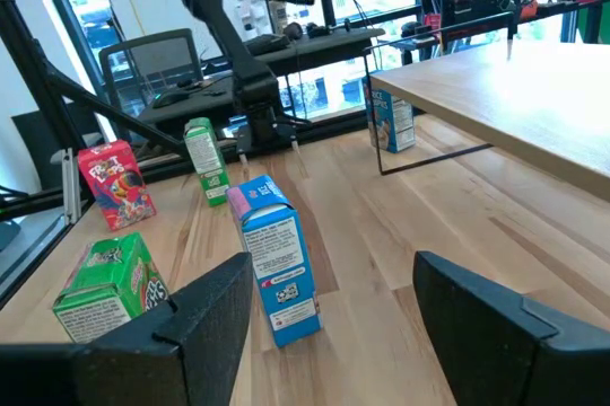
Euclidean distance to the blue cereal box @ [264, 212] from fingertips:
15.0 centimetres
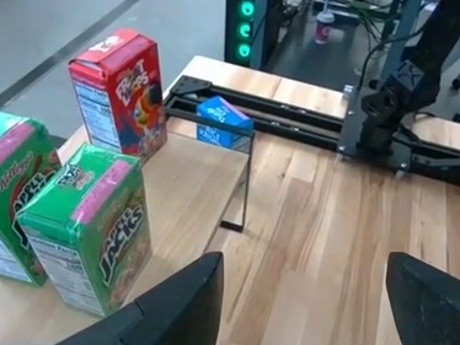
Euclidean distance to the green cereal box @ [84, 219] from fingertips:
17.4 centimetres
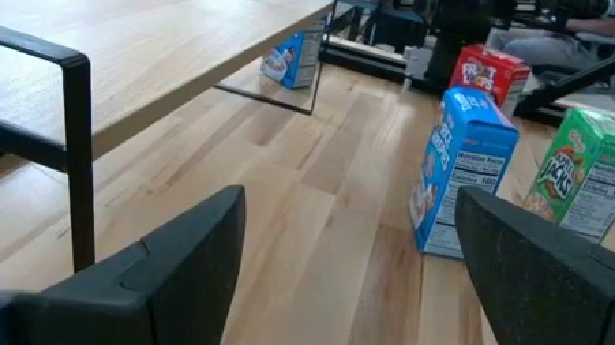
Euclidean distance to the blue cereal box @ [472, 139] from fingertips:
23.4 centimetres
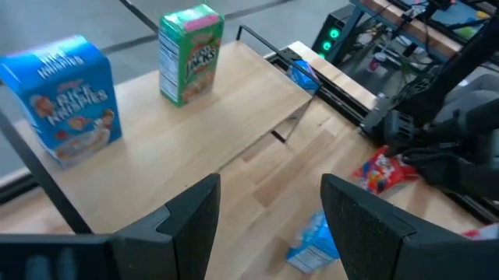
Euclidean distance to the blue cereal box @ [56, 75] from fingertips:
20.6 centimetres
